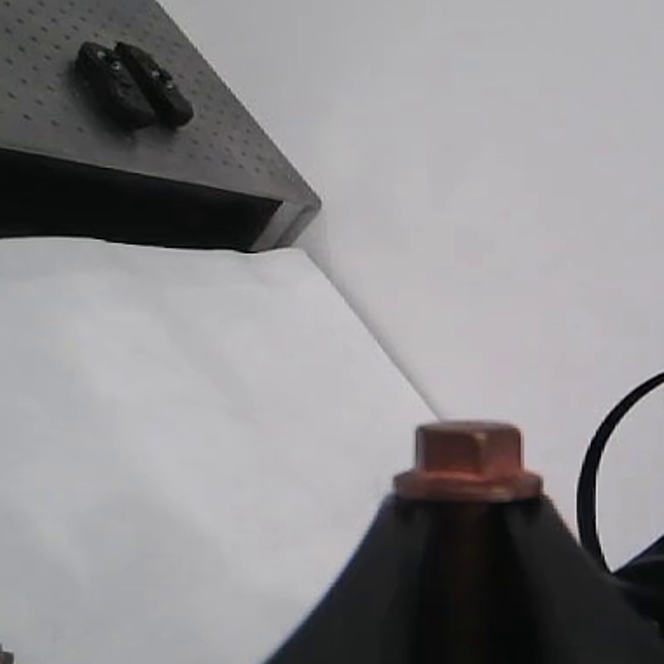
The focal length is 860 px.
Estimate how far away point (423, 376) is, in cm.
93.8
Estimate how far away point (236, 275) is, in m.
0.852
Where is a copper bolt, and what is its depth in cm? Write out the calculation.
Position in the image: (470, 460)
Edges: (468, 421), (468, 502)
Size in the image = 502 - 421 = 81 px
True size: about 1.1 cm
Distance from the camera = focal length * true size / size in the image = 860 * 1.1 / 81 = 11.7 cm
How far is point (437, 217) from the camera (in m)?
0.920
